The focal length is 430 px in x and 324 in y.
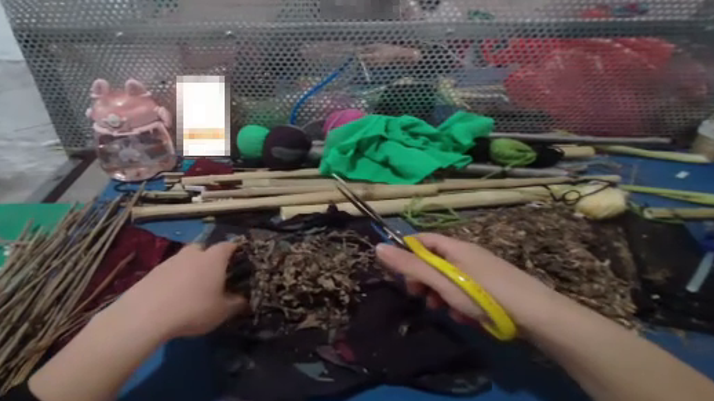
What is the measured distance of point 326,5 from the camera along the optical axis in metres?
1.151

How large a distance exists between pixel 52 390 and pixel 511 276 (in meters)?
0.287

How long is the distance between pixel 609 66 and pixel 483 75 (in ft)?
0.996

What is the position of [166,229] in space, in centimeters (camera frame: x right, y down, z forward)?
(-23.0, 4.9, 49.7)

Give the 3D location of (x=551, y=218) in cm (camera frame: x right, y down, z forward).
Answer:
(21.4, 2.2, 55.1)

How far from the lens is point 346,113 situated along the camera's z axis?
626 mm

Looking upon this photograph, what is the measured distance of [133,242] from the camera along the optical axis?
464 mm

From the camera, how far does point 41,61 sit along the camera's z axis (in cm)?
55.3

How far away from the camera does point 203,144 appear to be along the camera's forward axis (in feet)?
2.061

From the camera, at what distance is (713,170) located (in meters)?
0.773

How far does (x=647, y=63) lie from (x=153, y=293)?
92.8 centimetres

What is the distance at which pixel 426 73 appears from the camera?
104.2cm

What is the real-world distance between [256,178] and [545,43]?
0.660 m

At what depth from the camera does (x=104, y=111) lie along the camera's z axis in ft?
1.696

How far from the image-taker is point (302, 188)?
0.551m

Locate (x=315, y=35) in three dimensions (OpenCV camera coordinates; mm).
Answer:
(-109, -592, 1107)

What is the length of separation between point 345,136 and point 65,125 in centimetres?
47.1

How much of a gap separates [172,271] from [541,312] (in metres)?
0.238
